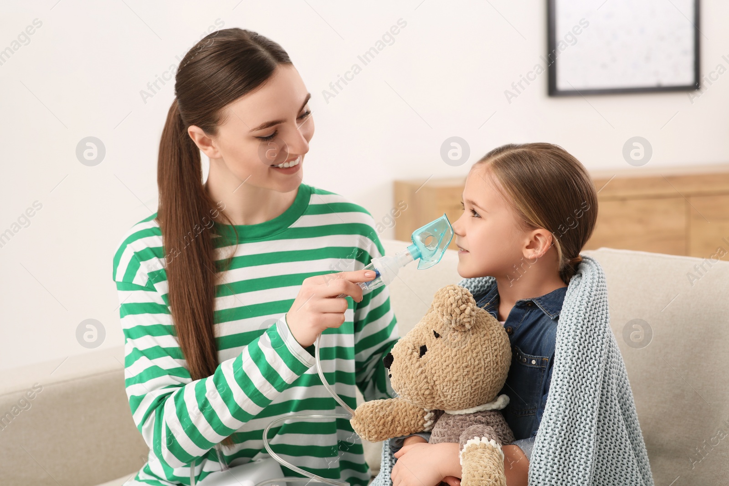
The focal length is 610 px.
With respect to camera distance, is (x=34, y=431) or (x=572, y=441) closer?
(x=572, y=441)

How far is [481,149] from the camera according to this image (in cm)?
328

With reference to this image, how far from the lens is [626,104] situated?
11.2 feet

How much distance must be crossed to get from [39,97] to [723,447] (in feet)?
8.45

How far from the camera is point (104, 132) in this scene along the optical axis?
2.58 m

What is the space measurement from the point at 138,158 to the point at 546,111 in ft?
6.97

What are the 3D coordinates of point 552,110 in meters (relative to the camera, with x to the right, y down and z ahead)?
(1.03, -0.73, 3.33)

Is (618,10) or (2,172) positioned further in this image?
(618,10)

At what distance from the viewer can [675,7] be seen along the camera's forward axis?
3.33 m

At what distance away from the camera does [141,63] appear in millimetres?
2617

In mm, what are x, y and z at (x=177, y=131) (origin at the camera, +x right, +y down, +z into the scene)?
(-376, -224, 1217)

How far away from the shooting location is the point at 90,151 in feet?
8.37

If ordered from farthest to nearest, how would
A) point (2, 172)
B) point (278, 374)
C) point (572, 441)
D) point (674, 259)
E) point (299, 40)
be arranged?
point (299, 40) → point (2, 172) → point (674, 259) → point (278, 374) → point (572, 441)

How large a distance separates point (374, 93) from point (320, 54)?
0.33 metres

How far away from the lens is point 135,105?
8.59 ft

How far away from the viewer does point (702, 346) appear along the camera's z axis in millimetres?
1063

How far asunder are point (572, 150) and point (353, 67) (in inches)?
51.1

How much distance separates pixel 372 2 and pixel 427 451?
2612mm

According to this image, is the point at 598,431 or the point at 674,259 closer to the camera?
the point at 598,431

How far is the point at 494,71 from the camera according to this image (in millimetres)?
3221

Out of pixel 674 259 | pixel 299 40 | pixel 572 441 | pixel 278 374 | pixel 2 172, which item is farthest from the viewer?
pixel 299 40

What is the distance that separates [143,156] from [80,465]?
1.56 metres

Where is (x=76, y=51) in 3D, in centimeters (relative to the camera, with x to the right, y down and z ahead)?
(-119, -79, 250)
